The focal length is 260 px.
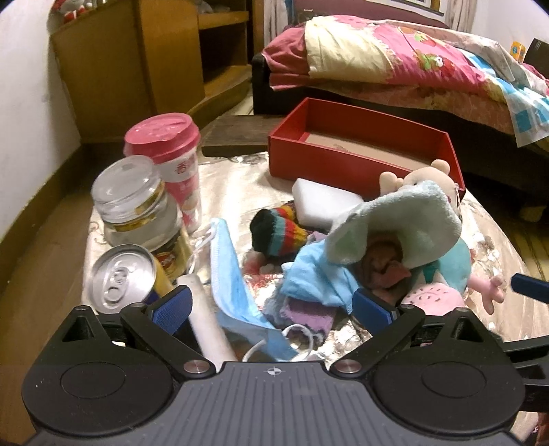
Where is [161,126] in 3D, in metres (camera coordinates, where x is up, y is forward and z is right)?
(0.104, 0.223, -0.112)

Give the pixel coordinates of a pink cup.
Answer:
(168, 151)

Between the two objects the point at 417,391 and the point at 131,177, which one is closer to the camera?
the point at 417,391

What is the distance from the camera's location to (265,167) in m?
0.403

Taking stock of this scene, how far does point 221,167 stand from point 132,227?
0.803 feet

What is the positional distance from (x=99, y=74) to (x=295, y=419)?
97.7 cm

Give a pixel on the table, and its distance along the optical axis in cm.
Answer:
[240,178], 38.3 cm

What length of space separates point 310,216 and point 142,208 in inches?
6.58

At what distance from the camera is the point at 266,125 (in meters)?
0.529

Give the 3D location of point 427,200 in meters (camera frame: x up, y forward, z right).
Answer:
(0.025, 0.175, 0.121)

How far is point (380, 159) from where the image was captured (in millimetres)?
418

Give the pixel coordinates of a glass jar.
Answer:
[137, 202]

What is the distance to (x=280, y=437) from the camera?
3.8cm

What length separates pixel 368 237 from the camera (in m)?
0.228

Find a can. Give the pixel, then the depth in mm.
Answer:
[120, 278], 138 mm

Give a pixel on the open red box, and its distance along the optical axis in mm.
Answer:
(342, 158), 318 mm

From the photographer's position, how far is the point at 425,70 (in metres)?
0.406

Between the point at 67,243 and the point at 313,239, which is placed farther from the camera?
the point at 67,243

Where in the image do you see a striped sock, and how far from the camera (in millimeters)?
[277, 230], 254 millimeters

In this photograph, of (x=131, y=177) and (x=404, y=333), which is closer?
(x=404, y=333)

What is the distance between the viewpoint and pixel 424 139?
39.5 cm

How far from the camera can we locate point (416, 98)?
0.473m

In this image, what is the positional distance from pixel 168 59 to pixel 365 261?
0.842m
